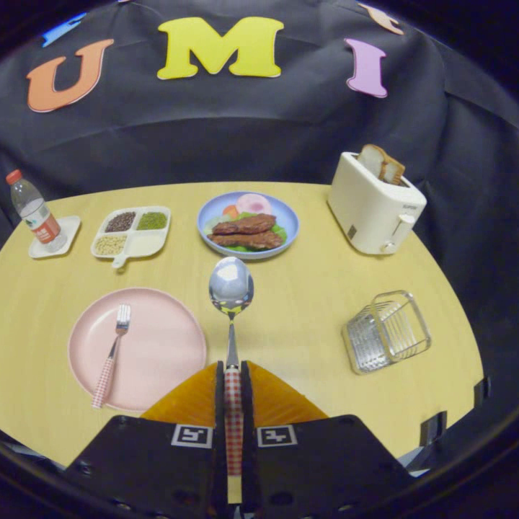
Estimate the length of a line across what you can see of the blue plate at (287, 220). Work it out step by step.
Real span ≈ 20.9 cm
Edges: (197, 225), (298, 225)
Apparent span = 298 - 197 = 101 px
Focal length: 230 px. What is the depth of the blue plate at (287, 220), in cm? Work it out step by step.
Depth = focal length · real span / apparent span = 230 · 20.9 / 101 = 47.6 cm
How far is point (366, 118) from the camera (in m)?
0.526
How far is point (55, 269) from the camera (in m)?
0.388
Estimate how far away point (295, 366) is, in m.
0.292
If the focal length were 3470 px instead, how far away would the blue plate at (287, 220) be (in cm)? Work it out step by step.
Depth = focal length · real span / apparent span = 3470 · 20.9 / 101 = 718.0 cm
